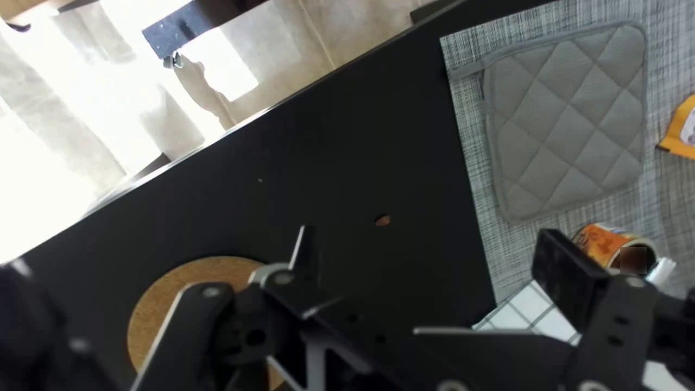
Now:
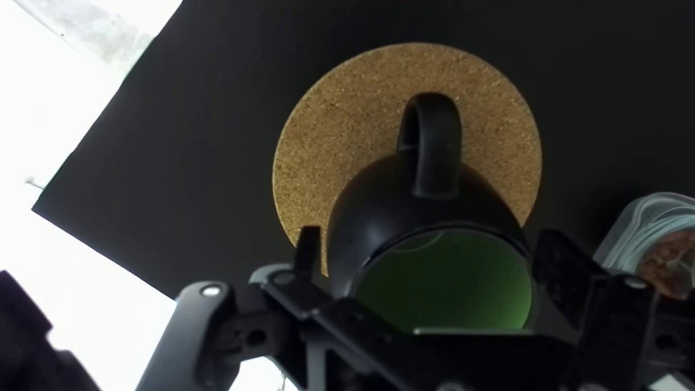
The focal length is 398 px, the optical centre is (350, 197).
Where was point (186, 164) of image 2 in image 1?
[69, 298]
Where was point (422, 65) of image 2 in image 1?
[242, 272]
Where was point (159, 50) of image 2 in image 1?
[76, 229]
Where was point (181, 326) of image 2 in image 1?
on the gripper
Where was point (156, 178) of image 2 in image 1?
[42, 303]
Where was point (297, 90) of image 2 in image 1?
[163, 268]
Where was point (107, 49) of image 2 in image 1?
[6, 103]
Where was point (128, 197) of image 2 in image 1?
[14, 313]
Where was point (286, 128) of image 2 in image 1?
[148, 291]
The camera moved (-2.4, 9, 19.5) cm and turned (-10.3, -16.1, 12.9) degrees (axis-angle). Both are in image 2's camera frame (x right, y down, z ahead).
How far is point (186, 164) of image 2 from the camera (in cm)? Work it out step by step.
Match in image 1: (69, 298)
Lens distortion: small
Without the rotation = (69, 298) rotated by (10.3, 16.1, -12.9) degrees = (234, 255)
Shift in y = 255 - 164 = 91 px
Pixels from centre = 255 - 197 = 58 px
Depth = (focal length · move down - pixels from centre · move ahead) / shift = (398 · 9 - 58 · 19.5) / 91 = (3582 - 1131) / 91 = 2451 / 91 = 26.9 cm
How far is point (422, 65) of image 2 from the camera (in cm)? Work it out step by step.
Match in image 1: (242, 272)
Lens distortion: small
Without the rotation = (242, 272) rotated by (10.3, 16.1, -12.9) degrees = (367, 207)
Shift in y = 207 - 65 = 142 px
Pixels from centre = 207 - 197 = 10 px
Depth = (focal length · move down - pixels from centre · move ahead) / shift = (398 · 9 - 10 · 19.5) / 142 = (3582 - 195) / 142 = 3387 / 142 = 23.9 cm
